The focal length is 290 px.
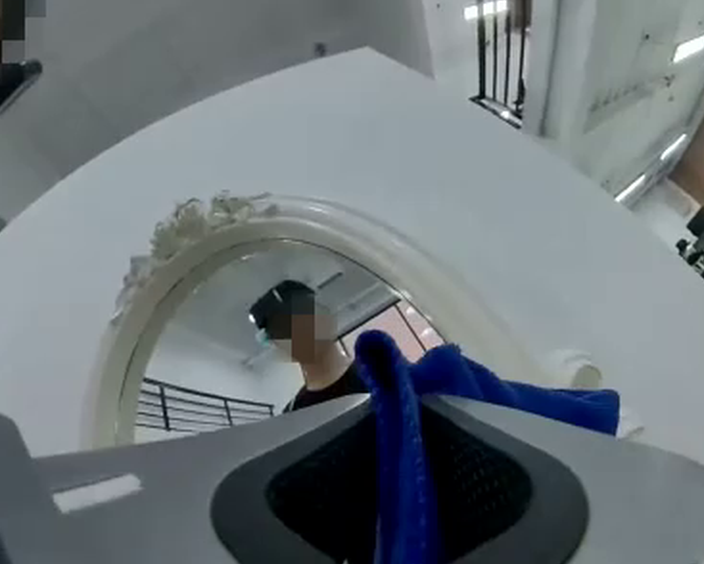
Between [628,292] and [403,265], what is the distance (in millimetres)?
229

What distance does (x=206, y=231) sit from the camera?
0.382 m

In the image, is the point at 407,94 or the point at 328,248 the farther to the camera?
the point at 407,94

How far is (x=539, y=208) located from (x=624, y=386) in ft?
0.695

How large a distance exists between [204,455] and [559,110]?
292.4cm

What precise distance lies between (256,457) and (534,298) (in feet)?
0.841

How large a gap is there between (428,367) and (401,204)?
0.271m

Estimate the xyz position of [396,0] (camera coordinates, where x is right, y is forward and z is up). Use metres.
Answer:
(0.420, 2.728, 3.618)

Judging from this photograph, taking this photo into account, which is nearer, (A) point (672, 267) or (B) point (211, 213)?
(A) point (672, 267)

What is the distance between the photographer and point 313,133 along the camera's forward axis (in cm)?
49.1

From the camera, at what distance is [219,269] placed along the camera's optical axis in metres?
0.433

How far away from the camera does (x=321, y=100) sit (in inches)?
22.00

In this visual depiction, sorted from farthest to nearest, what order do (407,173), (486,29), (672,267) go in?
(486,29), (407,173), (672,267)

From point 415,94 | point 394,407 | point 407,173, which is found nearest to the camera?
point 394,407

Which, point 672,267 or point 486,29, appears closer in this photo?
point 672,267

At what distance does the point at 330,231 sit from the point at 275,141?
0.321 metres

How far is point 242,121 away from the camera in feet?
2.027

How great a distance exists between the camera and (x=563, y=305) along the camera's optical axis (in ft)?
0.735

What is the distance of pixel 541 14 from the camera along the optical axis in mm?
1279

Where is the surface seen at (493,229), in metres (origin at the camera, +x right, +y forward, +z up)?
(0.154, 0.287, 0.056)

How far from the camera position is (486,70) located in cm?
252.3

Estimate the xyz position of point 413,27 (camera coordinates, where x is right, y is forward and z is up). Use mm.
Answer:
(731, 3112, 3558)

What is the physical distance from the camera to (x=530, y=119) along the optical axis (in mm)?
2134
